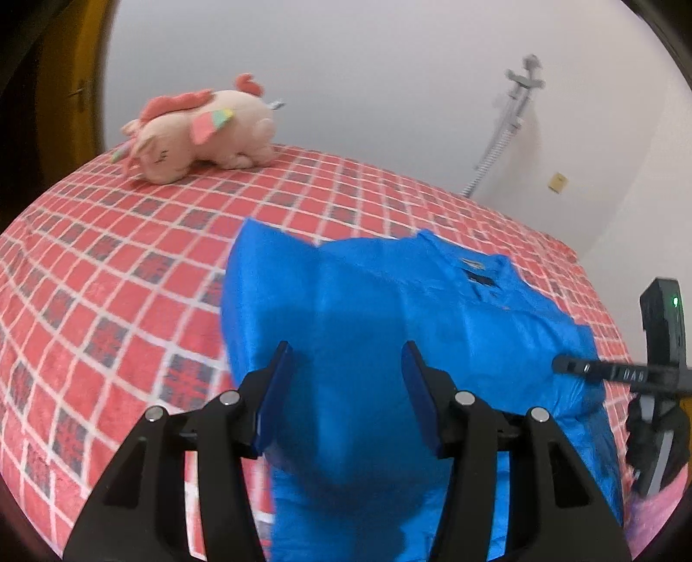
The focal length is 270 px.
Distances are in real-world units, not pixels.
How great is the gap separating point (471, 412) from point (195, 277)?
0.261 metres

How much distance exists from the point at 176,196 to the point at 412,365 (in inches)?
15.96

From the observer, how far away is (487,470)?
0.148 ft

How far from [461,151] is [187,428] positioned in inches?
43.76

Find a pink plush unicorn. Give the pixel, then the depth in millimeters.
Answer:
[203,130], 321 millimeters

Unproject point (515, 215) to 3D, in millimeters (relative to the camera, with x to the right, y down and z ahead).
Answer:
(795, -319, 1027)

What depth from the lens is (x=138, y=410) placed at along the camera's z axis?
0.134 meters

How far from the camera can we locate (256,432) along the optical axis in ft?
0.209

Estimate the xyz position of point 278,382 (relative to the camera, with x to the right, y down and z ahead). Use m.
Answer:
(-0.024, 0.036, 0.090)

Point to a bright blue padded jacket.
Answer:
[389, 311]

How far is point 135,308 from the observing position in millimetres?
190

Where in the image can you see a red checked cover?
(108,268)

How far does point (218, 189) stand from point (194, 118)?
0.136m

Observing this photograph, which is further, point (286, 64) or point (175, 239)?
point (286, 64)

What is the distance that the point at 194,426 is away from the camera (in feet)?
0.210

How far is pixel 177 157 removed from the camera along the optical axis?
33.0cm

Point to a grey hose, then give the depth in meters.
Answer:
(506, 126), 0.644 meters

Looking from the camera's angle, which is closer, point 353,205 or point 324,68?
point 353,205

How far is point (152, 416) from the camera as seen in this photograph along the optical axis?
0.194 ft

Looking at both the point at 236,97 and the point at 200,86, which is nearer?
the point at 236,97

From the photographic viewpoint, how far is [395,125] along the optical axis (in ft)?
2.781
